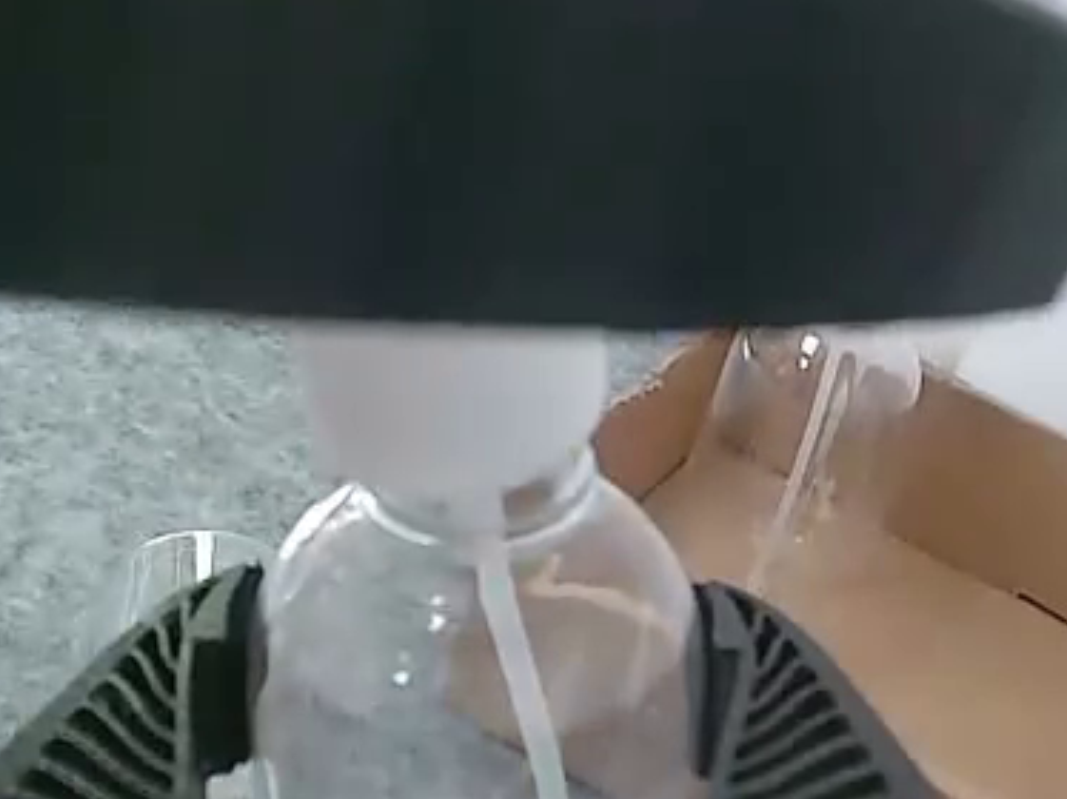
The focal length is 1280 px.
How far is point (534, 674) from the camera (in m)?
0.11
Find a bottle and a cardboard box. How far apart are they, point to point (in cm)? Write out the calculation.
Bottle: at (483, 789), depth: about 11.7 cm
Cardboard box: at (1059, 626), depth: about 36.9 cm
Difference across the image: about 16.6 cm
Depth difference = 36.9 - 11.7 = 25.2 cm
Distance = sqrt(difference across the image^2 + depth difference^2) = sqrt(16.6^2 + 25.2^2) = 30.2 cm
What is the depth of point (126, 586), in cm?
30.1
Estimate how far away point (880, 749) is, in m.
0.10
